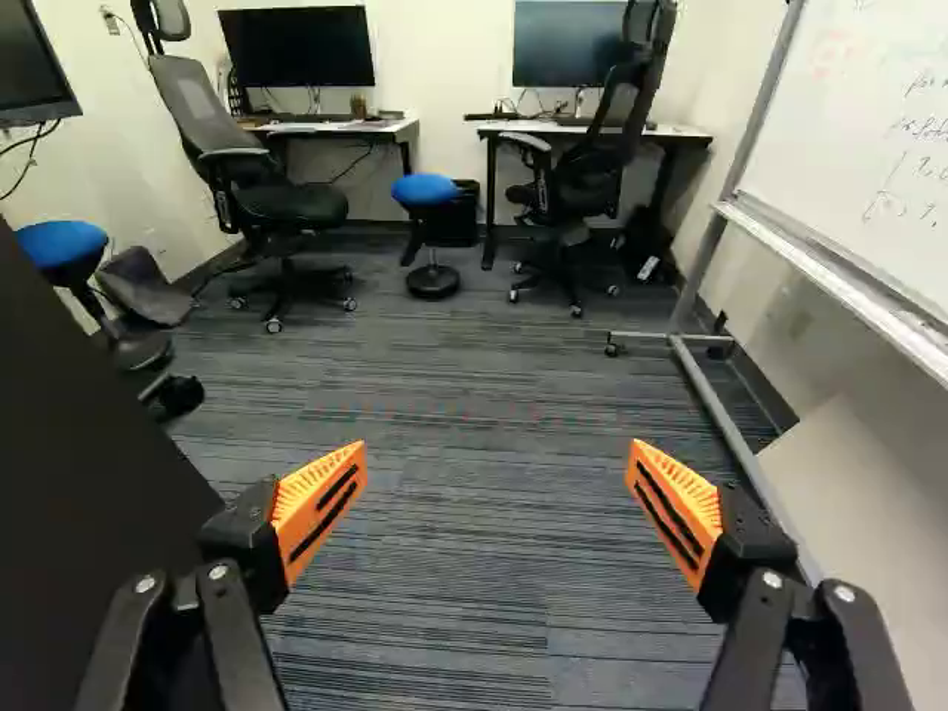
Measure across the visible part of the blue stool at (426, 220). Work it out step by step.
True span ≈ 61.5 cm
Edges: (426, 174), (426, 298)
Span in pixels = 298 - 174 = 124 px
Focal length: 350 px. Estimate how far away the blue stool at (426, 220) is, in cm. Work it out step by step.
Distance from the camera = focal length * true span / span in pixels = 350 * 61.5 / 124 = 173.6 cm
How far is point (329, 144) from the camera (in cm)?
244.2
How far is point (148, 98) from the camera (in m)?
1.766
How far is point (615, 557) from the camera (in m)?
0.968
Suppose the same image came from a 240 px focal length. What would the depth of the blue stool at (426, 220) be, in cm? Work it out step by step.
Distance from the camera = focal length * true span / span in pixels = 240 * 61.5 / 124 = 119.0 cm
